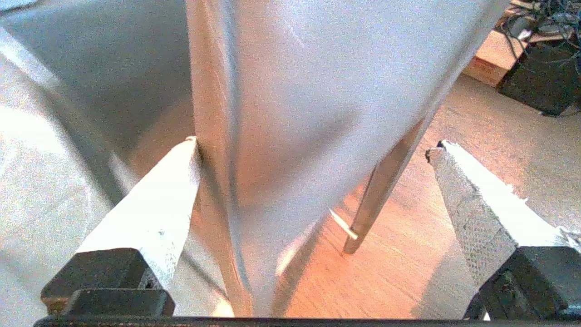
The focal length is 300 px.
Quick one: depth of point (288, 266)?
A: 147 inches
B: 31 inches
C: 14 inches
D: 67 inches
B
Which is at a greater distance from the camera, point (59, 259) or point (550, 218)?
A: point (59, 259)
B: point (550, 218)
B
dist point (288, 266) to point (59, 259)?
A: 49 inches
B: 23 inches
B
